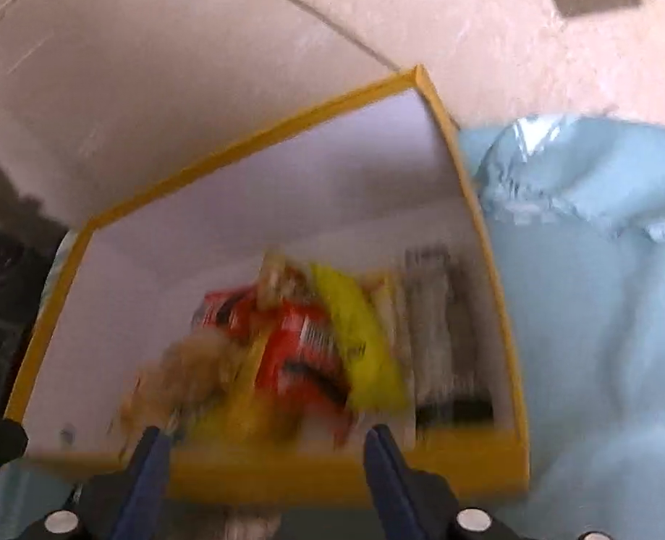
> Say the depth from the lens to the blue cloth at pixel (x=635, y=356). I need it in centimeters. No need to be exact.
about 21 centimetres
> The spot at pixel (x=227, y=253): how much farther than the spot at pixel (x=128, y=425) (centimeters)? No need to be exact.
about 11 centimetres
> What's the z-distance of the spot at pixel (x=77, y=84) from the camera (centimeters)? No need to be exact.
about 33 centimetres
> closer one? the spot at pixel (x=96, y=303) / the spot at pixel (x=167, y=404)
the spot at pixel (x=167, y=404)
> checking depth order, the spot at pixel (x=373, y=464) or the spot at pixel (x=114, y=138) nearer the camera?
the spot at pixel (x=373, y=464)
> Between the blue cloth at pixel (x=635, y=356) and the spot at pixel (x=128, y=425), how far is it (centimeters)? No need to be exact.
about 34 centimetres
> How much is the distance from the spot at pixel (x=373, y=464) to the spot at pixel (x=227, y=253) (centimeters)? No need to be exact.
about 32 centimetres
